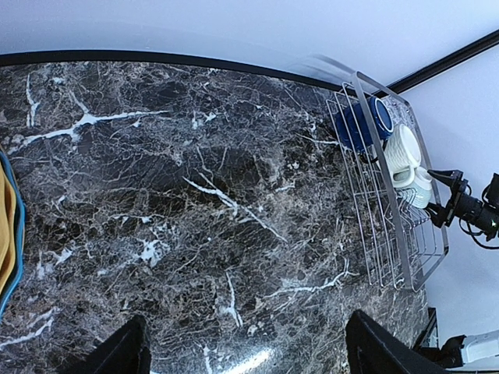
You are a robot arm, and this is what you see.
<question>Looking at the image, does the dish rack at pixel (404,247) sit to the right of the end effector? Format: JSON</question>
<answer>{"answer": true}</answer>
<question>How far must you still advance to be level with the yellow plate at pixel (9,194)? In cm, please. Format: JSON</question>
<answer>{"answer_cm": 7.5}</answer>
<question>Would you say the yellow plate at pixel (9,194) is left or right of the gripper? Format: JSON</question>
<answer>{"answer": "left"}</answer>
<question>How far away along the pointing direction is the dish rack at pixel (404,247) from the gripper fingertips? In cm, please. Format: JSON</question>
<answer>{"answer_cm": 23.0}</answer>
